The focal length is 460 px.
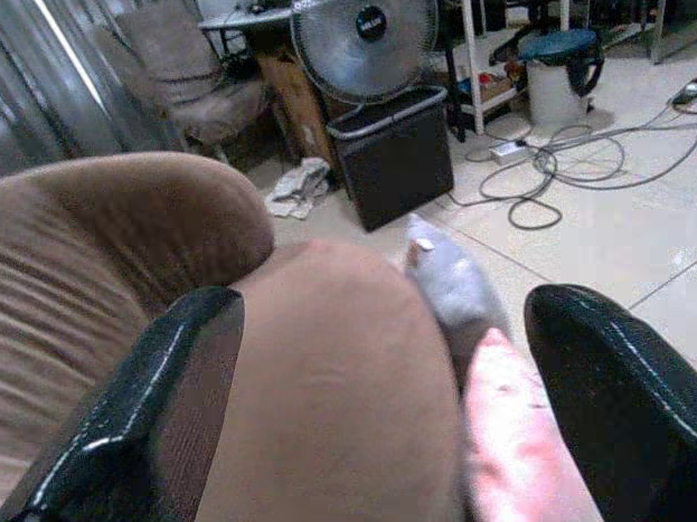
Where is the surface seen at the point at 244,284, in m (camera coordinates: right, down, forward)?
(-0.198, 0.045, 0.867)

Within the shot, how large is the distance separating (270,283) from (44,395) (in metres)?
0.372

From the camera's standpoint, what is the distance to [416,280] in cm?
78.1

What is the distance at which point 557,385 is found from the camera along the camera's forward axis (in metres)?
0.091

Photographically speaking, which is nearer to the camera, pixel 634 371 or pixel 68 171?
pixel 634 371

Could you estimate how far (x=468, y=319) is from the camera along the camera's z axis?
67.2 centimetres

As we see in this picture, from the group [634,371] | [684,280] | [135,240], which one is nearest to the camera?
[634,371]

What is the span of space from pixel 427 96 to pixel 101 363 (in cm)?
123.8

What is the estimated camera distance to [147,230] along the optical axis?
79.0 centimetres

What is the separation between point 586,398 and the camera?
80 millimetres

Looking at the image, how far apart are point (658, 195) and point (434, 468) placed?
1.207 m

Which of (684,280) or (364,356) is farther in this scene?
(684,280)

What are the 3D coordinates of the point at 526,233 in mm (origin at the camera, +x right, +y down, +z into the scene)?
(522, -82, 1344)

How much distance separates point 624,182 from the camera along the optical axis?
1403 mm

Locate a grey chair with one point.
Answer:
[195,74]

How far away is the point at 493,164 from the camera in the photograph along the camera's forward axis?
170.5cm

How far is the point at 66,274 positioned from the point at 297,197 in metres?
1.177

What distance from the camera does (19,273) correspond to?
0.667 m
